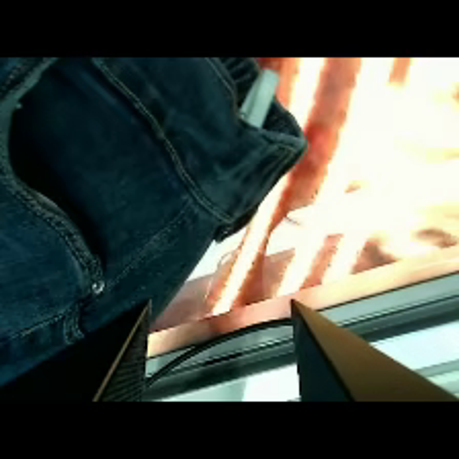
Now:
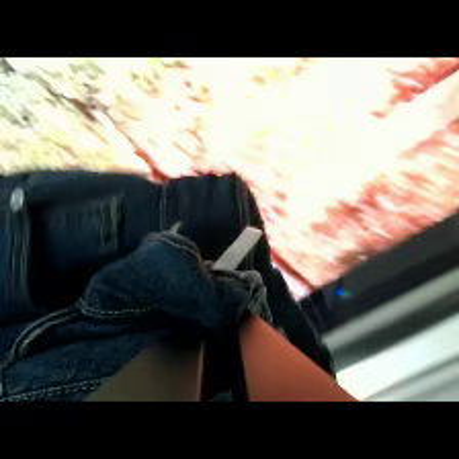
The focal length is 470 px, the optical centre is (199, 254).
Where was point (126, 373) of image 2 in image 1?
on the gripper
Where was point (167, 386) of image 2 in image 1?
on the gripper
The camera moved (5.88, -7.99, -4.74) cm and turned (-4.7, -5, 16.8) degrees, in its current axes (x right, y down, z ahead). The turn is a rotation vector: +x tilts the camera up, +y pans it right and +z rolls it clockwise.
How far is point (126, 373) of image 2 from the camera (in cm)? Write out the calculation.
Same point in image 1: it moves with the camera, so can't triangulate
Depth by eye ≈ 11.0 cm
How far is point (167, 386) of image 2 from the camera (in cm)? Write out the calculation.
Same point in image 1: it moves with the camera, so can't triangulate
Depth by eye ≈ 10.5 cm
